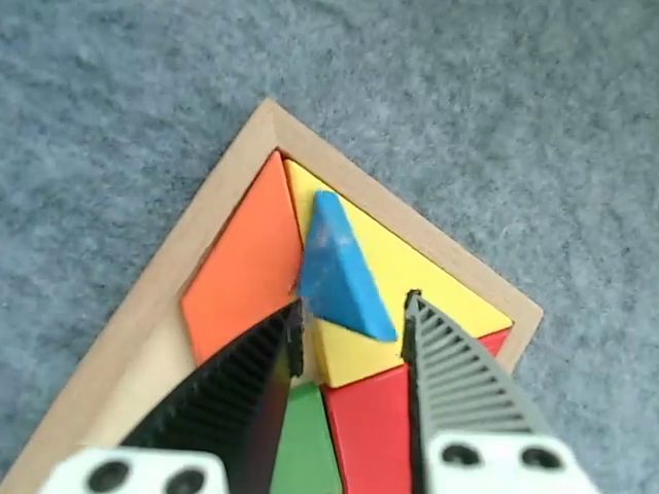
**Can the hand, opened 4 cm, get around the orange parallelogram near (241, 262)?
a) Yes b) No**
a)

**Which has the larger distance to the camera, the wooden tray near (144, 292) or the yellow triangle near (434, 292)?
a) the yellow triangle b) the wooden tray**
a)

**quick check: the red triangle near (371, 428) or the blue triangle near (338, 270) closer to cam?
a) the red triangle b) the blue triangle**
b)

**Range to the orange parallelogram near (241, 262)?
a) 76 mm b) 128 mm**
b)

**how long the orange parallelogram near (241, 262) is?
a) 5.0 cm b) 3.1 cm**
a)

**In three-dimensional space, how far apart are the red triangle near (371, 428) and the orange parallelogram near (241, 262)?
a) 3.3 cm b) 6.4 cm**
b)

